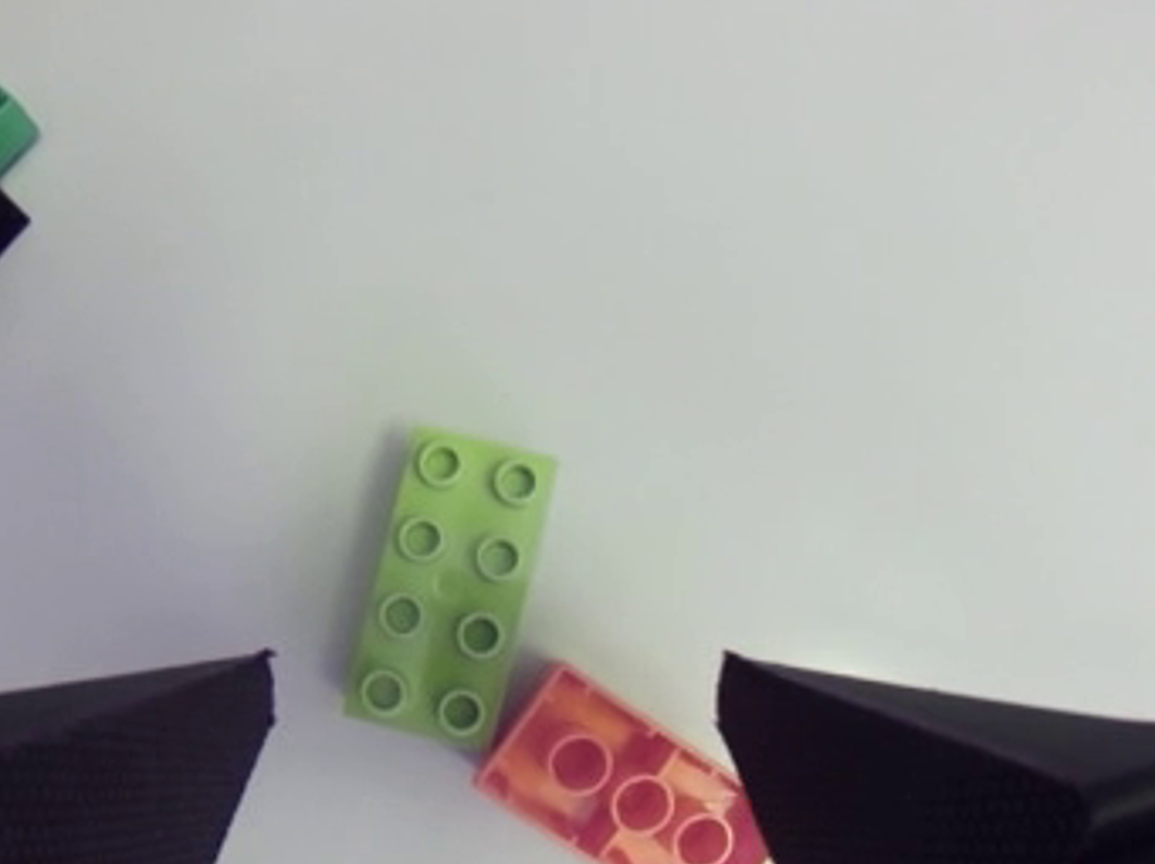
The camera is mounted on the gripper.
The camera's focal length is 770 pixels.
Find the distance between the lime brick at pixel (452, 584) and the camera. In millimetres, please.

around 154 millimetres

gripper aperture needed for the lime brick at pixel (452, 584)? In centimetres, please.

around 3.1 centimetres

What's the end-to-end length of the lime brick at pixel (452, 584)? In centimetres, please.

around 6.2 centimetres

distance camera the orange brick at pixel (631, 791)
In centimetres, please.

around 14.7 centimetres

